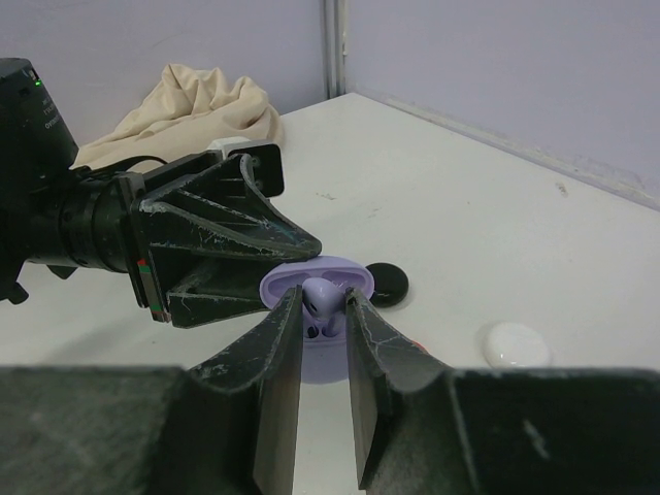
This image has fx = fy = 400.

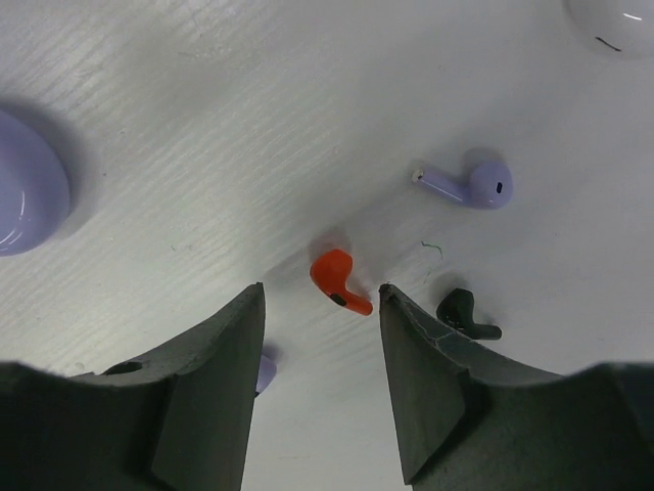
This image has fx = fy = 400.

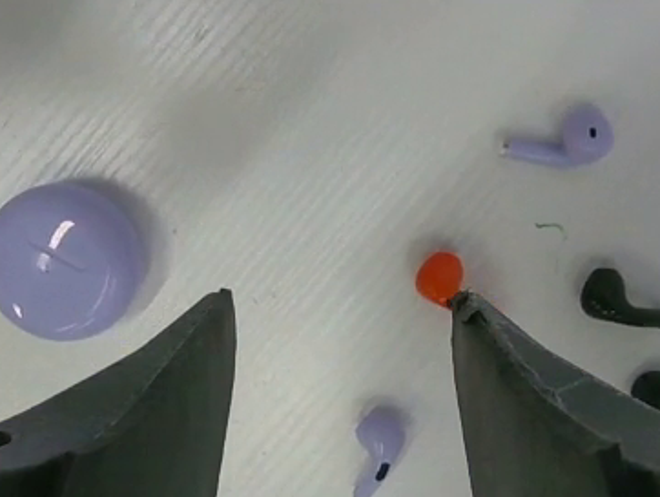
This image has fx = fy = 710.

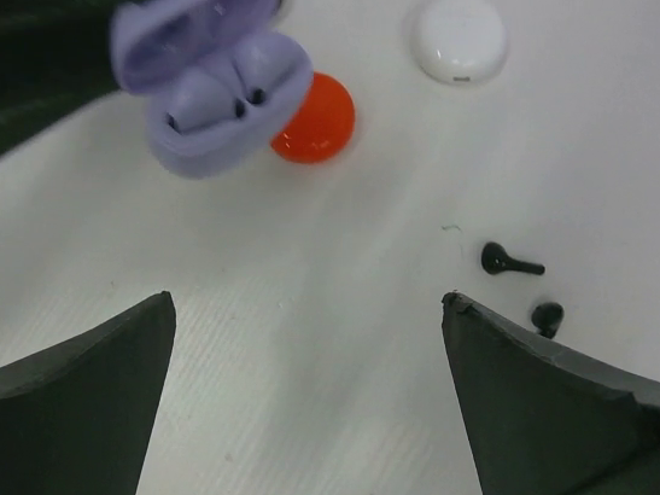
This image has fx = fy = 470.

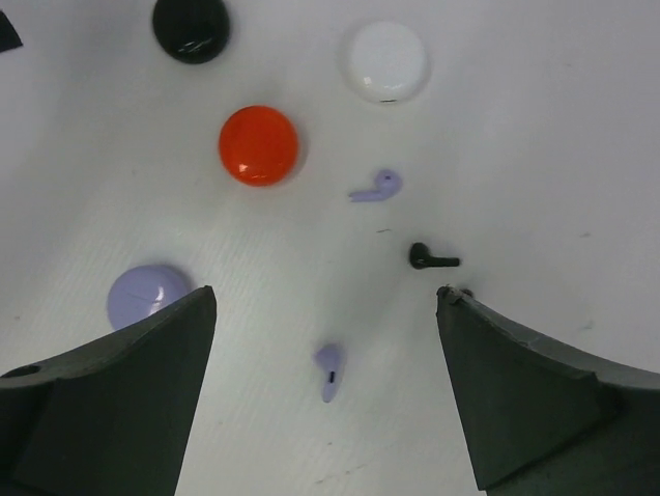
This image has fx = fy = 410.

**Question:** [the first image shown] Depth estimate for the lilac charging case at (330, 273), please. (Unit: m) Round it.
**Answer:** 0.17 meters.

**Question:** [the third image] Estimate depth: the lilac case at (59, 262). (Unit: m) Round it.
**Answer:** 0.22 meters.

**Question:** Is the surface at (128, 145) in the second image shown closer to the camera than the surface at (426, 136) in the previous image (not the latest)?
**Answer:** Yes.

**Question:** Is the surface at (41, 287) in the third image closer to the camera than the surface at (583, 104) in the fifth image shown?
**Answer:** Yes.

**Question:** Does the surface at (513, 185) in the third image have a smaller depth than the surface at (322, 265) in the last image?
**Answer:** Yes.

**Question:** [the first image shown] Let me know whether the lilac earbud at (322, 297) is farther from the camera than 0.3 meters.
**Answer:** No.

